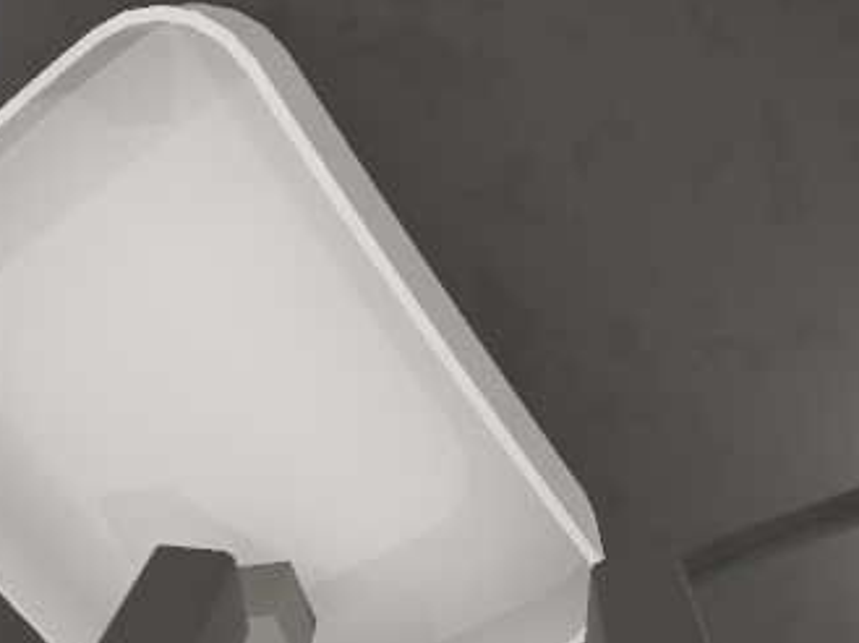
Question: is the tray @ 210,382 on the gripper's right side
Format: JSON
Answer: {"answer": false}

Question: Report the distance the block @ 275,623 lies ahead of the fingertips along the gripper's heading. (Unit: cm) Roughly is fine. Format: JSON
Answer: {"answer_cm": 4}

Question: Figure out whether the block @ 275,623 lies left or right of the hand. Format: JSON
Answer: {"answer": "left"}

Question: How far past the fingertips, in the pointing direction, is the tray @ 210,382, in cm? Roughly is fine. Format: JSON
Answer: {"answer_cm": 6}

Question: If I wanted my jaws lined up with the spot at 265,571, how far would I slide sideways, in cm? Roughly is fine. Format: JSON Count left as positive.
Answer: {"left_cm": 4}

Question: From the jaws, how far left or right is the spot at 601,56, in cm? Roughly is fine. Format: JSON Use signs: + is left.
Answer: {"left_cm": -3}

